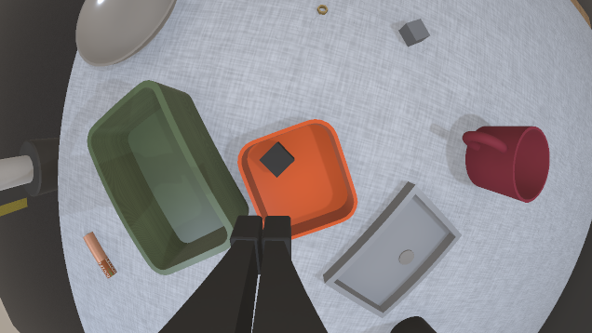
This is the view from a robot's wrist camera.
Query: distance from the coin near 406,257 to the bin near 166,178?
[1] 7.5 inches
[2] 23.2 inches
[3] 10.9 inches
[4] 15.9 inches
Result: [3] 10.9 inches
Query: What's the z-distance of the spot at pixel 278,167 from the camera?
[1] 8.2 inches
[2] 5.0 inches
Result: [1] 8.2 inches
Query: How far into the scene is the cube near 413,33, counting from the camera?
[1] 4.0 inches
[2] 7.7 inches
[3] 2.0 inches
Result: [2] 7.7 inches
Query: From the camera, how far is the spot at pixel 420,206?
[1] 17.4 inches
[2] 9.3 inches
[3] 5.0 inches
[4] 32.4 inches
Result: [2] 9.3 inches
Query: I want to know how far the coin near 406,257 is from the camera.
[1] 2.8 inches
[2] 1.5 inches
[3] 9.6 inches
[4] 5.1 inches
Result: [3] 9.6 inches
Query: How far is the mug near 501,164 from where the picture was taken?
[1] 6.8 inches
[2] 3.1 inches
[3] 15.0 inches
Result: [1] 6.8 inches
